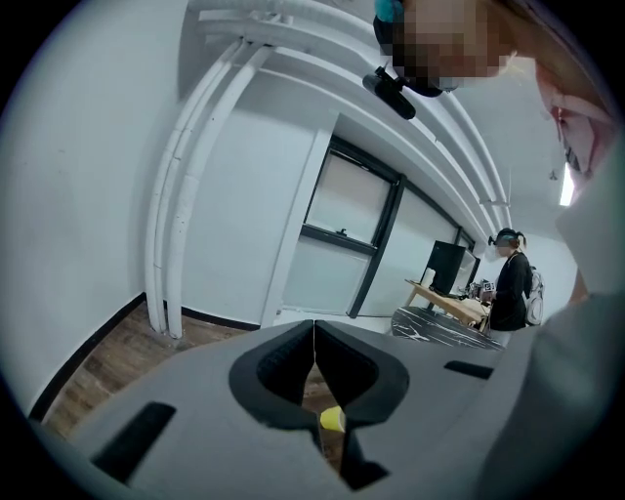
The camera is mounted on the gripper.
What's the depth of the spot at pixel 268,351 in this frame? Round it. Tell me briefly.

About 6 cm from the camera.

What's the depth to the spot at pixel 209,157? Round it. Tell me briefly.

About 71 cm from the camera.

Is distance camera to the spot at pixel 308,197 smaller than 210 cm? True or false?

true

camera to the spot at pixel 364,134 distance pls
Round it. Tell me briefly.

Roughly 97 cm.

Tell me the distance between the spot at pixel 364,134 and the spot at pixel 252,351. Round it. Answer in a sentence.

That's roughly 140 cm.

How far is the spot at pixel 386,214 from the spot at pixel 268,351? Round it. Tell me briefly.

Just about 162 cm.

